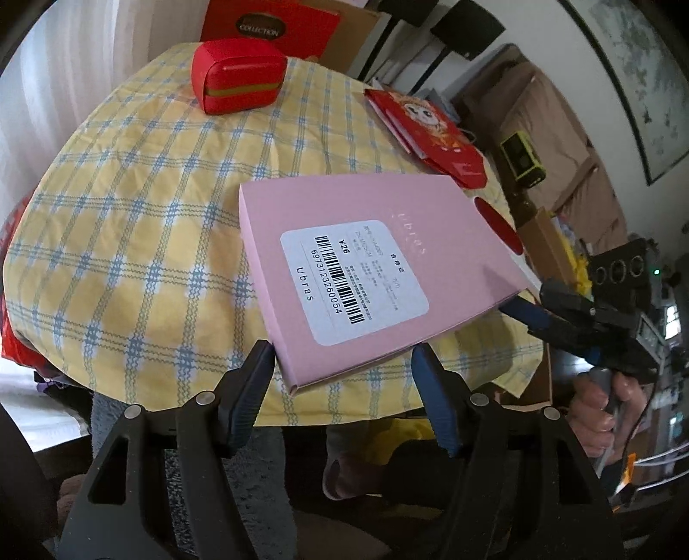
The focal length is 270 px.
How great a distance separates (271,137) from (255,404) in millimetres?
212

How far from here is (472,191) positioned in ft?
1.103

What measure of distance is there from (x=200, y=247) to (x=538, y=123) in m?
1.099

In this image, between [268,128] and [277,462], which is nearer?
[277,462]

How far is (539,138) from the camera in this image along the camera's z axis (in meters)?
0.687

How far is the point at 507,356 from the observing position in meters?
0.236

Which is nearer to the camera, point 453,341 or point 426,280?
point 426,280

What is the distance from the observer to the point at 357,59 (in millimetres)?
751

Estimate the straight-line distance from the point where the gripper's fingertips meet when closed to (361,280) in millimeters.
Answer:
34

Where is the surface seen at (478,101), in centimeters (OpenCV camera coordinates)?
(56.6, -73.1, 81.3)

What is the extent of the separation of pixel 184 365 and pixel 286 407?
5.9 centimetres

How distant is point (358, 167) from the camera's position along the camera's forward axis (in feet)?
0.791

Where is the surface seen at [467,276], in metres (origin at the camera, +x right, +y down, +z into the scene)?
(0.080, -0.001, 0.157)

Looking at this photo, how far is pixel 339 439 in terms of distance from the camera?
2.083ft

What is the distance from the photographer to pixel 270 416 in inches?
4.88

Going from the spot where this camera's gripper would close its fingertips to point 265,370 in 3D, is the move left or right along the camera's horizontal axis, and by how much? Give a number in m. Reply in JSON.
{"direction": "left", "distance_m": 0.030}

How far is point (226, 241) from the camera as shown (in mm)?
157

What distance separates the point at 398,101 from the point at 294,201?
0.275 meters

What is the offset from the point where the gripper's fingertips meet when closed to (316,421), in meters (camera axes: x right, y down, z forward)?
(-0.015, 0.049, 0.006)

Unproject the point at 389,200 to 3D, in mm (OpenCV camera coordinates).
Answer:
(31, -51, 168)

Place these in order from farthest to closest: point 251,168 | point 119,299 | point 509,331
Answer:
point 509,331
point 251,168
point 119,299

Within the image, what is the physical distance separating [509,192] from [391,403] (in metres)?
0.589

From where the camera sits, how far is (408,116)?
0.962 ft

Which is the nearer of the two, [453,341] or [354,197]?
[354,197]

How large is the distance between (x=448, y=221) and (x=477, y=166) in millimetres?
210

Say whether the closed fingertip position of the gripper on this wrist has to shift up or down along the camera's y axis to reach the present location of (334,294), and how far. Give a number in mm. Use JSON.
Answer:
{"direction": "up", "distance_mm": 27}

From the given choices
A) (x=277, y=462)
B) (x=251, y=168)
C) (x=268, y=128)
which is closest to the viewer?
(x=277, y=462)
